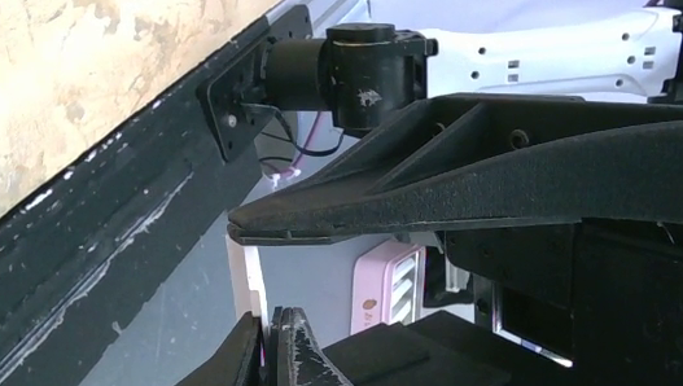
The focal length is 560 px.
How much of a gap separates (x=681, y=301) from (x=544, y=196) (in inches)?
1.70

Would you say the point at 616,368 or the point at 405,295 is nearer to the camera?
the point at 616,368

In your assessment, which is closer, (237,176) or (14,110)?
(14,110)

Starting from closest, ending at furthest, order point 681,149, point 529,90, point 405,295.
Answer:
point 681,149 < point 529,90 < point 405,295

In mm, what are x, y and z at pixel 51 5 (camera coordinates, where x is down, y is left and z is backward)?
(-101, 157, -295)

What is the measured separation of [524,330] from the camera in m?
0.18

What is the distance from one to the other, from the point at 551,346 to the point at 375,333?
0.178 ft

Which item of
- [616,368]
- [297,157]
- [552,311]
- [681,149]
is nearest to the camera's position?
[681,149]

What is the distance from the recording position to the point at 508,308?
186mm

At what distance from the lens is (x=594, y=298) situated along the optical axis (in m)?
0.15

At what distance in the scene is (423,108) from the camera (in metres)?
0.18

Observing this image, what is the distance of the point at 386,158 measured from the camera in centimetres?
16.8

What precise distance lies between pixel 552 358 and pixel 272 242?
0.322ft

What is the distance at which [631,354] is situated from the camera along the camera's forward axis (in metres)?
0.14

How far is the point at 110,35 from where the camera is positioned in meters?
0.34

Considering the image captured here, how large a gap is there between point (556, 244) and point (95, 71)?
28.3 cm

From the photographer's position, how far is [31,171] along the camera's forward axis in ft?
0.95

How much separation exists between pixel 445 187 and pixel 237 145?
0.36m

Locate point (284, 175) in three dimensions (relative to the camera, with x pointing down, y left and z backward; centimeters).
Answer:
(-1.7, 5.8, -55.3)

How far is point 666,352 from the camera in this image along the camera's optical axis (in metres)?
0.14

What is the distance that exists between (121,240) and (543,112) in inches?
11.27

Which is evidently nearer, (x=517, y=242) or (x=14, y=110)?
(x=517, y=242)

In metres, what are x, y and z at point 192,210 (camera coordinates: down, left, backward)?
(0.014, 0.114, -0.417)
